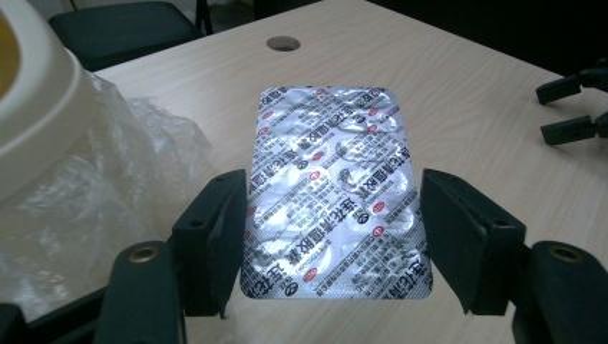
> What width must the gripper clear to close on the foil blister pack?
0.053 m
